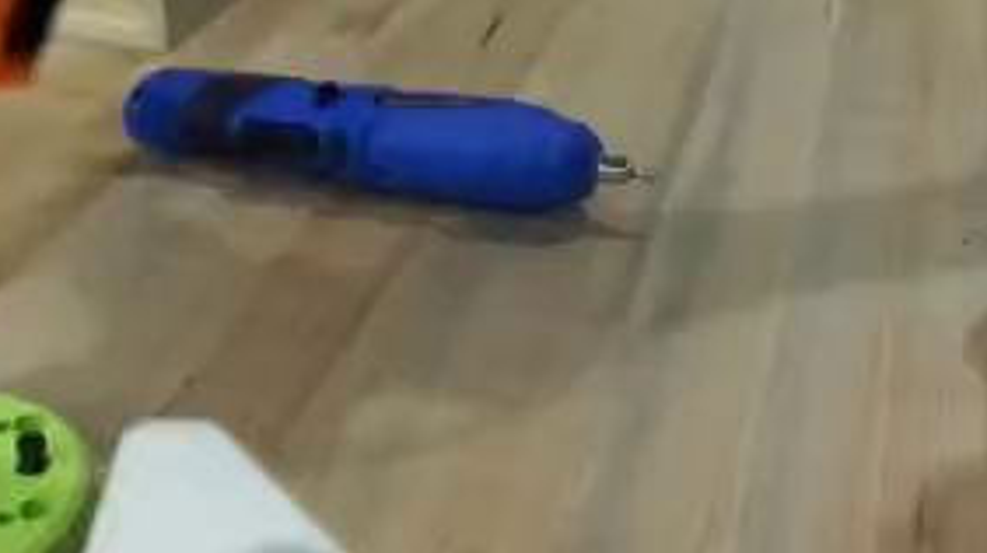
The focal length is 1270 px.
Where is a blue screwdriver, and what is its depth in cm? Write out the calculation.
Pixel: (453, 148)
Opposite edges: (124, 107), (641, 171)
Span in the image = sqrt((641 - 124)**2 + (171 - 107)**2) = 521 px
Real span ~ 22.7 cm
Distance from the camera = focal length * real span / span in the image = 1270 * 22.7 / 521 = 55.3 cm
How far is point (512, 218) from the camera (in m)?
0.53
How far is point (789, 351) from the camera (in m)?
0.46
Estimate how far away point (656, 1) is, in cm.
73.5
